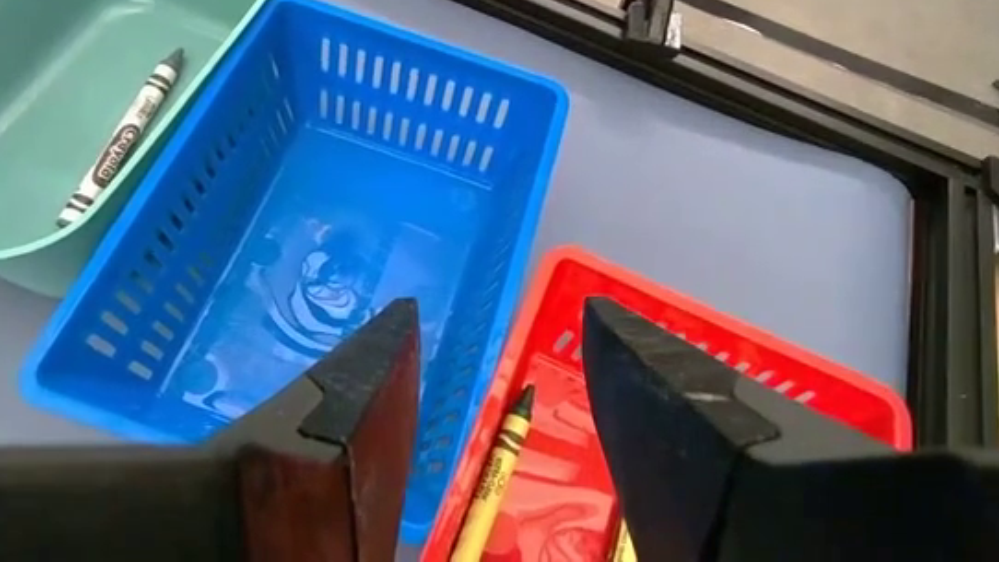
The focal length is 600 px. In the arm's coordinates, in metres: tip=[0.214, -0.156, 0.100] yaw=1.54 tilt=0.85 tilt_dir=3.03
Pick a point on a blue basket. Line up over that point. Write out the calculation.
Blue basket: at (305, 249)
Going straight down, the gripper lands at: (469, 397)
Error right in the image ≈ -0.056 m
Error up in the image ≈ 0.064 m
Image right, in the arm's axes = (cos(yaw), sin(yaw)) = (cos(1.54), sin(1.54)) = (0.031, 1.000)
Image up, in the arm's axes = (-sin(yaw), cos(yaw)) = (-1.000, 0.031)
Move = error right * image right + error up * image up = -0.056 * (0.031, 1.000) + 0.064 * (-1.000, 0.031) = (-0.066, -0.054) m
New position = tip + move = (0.214, -0.156) + (-0.066, -0.054) = (0.148, -0.210) m
Distance to move = sqrt((-0.066)^2 + (-0.054)^2) = 0.085 m
Lined up already (within 0.02 m)? 0.085 >= 0.02, so no
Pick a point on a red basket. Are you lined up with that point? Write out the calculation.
Red basket: at (553, 478)
Going straight down, the gripper lands at: (469, 397)
Error right in the image ≈ 0.035 m
Error up in the image ≈ -0.015 m
Image right, in the arm's axes = (cos(yaw), sin(yaw)) = (cos(1.54), sin(1.54)) = (0.031, 1.000)
Image up, in the arm's axes = (-sin(yaw), cos(yaw)) = (-1.000, 0.031)
Move = error right * image right + error up * image up = 0.035 * (0.031, 1.000) + (-0.015) * (-1.000, 0.031) = (0.016, 0.035) m
New position = tip + move = (0.214, -0.156) + (0.016, 0.035) = (0.230, -0.121) m
Distance to move = sqrt(0.016^2 + 0.035^2) = 0.038 m
Lined up (within 0.02 m)? 0.038 >= 0.02, so no
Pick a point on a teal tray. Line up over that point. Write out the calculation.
Teal tray: at (28, 104)
Going straight down, the gripper lands at: (469, 397)
Error right in the image ≈ -0.173 m
Error up in the image ≈ 0.121 m
Image right, in the arm's axes = (cos(yaw), sin(yaw)) = (cos(1.54), sin(1.54)) = (0.031, 1.000)
Image up, in the arm's axes = (-sin(yaw), cos(yaw)) = (-1.000, 0.031)
Move = error right * image right + error up * image up = -0.173 * (0.031, 1.000) + 0.121 * (-1.000, 0.031) = (-0.126, -0.169) m
New position = tip + move = (0.214, -0.156) + (-0.126, -0.169) = (0.088, -0.325) m
Distance to move = sqrt((-0.126)^2 + (-0.169)^2) = 0.211 m
Lined up already (within 0.02 m)? 0.211 >= 0.02, so no
